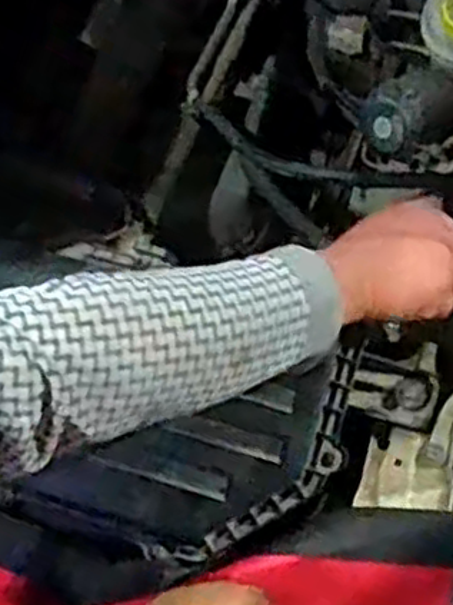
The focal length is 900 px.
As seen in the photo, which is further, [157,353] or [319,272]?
[319,272]

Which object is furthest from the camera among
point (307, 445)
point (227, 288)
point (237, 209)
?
point (237, 209)

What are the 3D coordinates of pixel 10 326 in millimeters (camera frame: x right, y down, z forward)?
(-108, 12, 455)

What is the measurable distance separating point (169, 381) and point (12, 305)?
0.323ft

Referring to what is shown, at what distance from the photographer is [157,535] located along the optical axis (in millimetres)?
675

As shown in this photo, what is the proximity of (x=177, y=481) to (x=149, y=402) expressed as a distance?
0.179 metres

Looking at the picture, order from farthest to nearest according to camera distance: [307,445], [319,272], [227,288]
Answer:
[307,445]
[319,272]
[227,288]

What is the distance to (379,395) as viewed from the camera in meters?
0.700

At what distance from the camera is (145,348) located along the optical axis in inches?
19.45

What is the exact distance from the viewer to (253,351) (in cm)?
55.0

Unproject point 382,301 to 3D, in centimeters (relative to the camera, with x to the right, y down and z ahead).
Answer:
(10.9, -0.1, 62.4)

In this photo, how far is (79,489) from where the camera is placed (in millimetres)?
687

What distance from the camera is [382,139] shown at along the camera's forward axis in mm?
807

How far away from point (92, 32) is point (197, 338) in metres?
0.491

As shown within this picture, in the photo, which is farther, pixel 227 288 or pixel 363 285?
pixel 363 285

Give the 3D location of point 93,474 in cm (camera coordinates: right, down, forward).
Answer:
(-10.1, 13.1, 68.6)

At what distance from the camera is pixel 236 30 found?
93.7 cm

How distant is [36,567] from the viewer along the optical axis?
0.699m

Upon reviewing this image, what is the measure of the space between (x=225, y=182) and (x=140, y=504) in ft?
1.345

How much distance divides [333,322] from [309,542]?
0.546 ft

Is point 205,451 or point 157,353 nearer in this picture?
point 157,353

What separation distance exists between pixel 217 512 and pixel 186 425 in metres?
0.069

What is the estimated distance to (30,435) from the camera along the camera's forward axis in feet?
1.544
